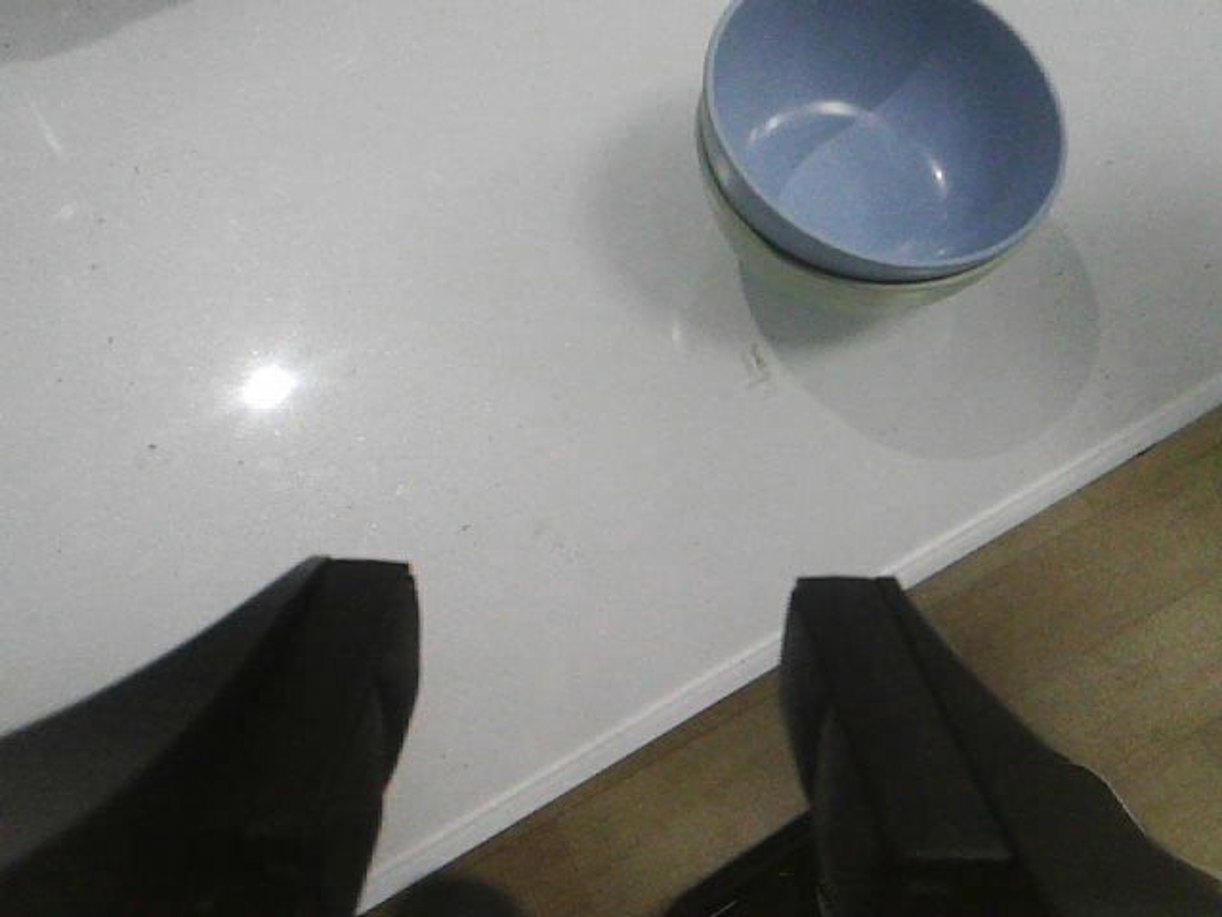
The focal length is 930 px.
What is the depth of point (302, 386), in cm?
36.6
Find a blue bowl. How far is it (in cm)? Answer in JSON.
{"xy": [884, 134], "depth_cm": 38.9}
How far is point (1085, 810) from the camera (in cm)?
7.5
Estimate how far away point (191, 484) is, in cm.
35.0
